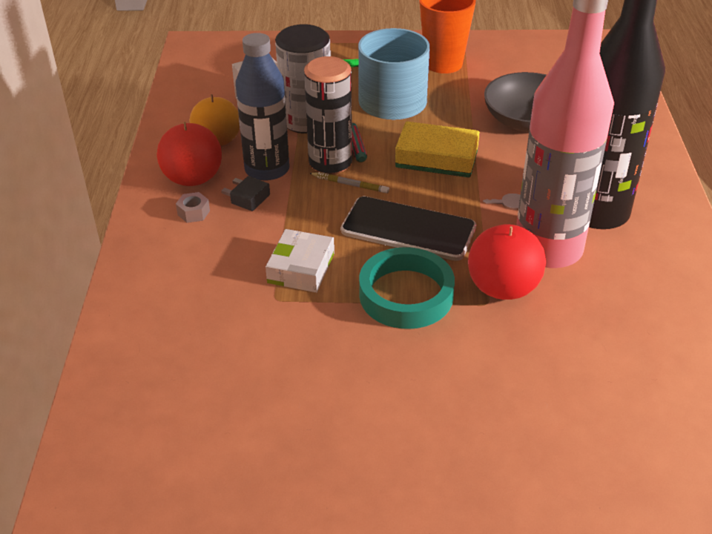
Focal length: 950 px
how far away is the phone near x=409, y=227 from the camera in this shot
Answer in centimeters. Tell me briefly.
Answer:
Maybe 105.3 cm.
What's the distance to the screwdriver near x=358, y=144 from the camera position, in centimeters? Tell me briefly.
Answer:
Somewhere near 116.1 cm.
Using depth, how far is the cup near x=446, y=32 from the can near x=328, y=114, in centimeters? Tell me briefly.
Answer:
Around 27.5 cm, point to point.
How far is the cup near x=446, y=32 from where the picture was taken, in centimeters? Tell me briefly.
Answer:
Maybe 126.1 cm.
